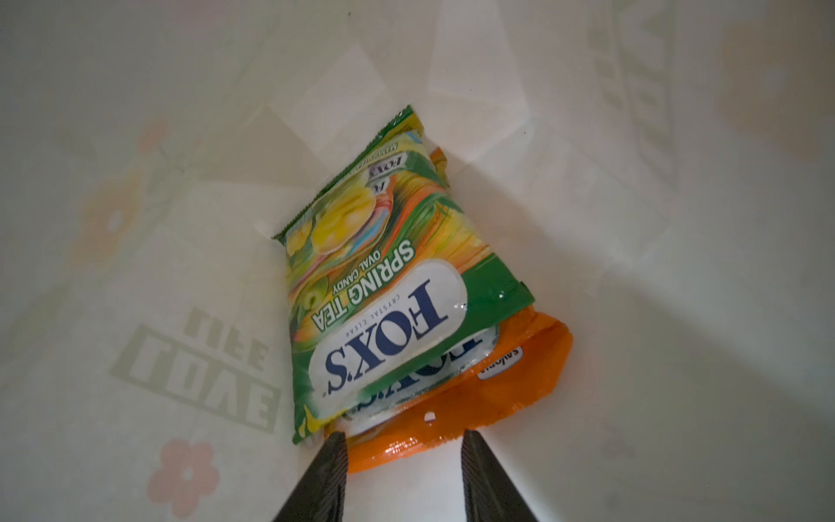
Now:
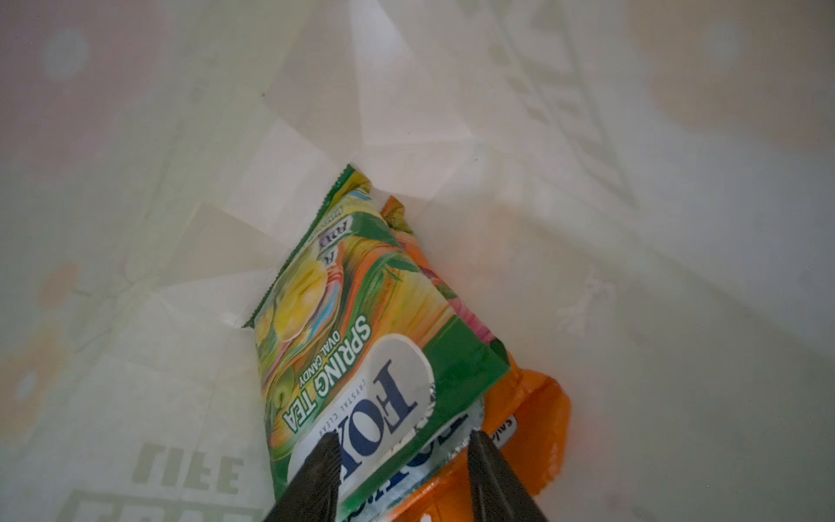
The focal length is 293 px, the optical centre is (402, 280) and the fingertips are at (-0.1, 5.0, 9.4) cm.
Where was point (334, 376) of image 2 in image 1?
[369, 288]
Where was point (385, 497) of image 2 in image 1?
[395, 395]
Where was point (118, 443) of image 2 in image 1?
[173, 301]
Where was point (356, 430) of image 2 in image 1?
[383, 335]
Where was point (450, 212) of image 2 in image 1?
[488, 176]
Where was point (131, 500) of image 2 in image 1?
[184, 347]
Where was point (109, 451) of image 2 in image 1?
[167, 304]
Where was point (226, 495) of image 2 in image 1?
[254, 369]
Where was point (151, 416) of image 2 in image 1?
[199, 289]
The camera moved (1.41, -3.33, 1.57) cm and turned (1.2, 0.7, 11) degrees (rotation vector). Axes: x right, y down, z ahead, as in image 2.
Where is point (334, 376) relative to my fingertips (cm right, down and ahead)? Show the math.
Match in image 1: (369, 288)
Lens distortion: small, but non-square pixels can throw off triangulation
Depth by eye ≈ 13.9 cm
Right of the camera ≈ -3.2 cm
Down from the camera ≈ 4.2 cm
From the fingertips = (right, down, depth) − fingertips = (-3.2, 4.2, 13.9) − (-0.1, 5.0, 9.4) = (-3.1, -0.8, 4.5) cm
Between the fingers? no
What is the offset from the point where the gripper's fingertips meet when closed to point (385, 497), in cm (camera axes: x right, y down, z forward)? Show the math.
Match in image 1: (395, 395)
Lens distortion: small
With the camera's turn undone = (395, 395) rotated by (-1.2, -0.7, -11) degrees = (414, 402)
Disparity in y = 402 − 497 = -95 px
Pixels from centre = 402 − 280 = 122 px
Depth = (focal length × move down − pixels from centre × move ahead) ÷ disparity = (293 × (-3.33) − 122 × 1.57) ÷ (-95) = (-975.69 − 191.54) ÷ (-95) = -1167.23 ÷ (-95) = 12.3 cm
Right of the camera ≈ -0.7 cm
Down from the camera ≈ 8.5 cm
From the fingertips = (right, down, depth) − fingertips = (-0.7, 8.5, 12.3) − (-0.1, 5.0, 9.4) = (-0.6, 3.5, 2.9) cm
Between the fingers? no
